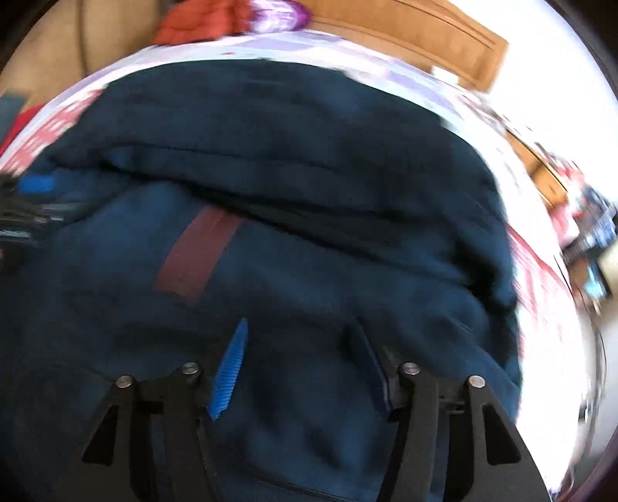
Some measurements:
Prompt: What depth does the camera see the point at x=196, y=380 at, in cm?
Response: ~6.7 centimetres.

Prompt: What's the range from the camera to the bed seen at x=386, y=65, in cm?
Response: ~74.6 centimetres.

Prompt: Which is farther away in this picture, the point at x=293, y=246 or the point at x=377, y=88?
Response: The point at x=377, y=88.

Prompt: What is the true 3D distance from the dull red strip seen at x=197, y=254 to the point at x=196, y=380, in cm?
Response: ~9.3 centimetres.

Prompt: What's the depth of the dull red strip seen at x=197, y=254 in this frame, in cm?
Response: ~14.2 centimetres.

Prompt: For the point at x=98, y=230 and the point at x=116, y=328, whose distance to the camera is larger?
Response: The point at x=98, y=230.

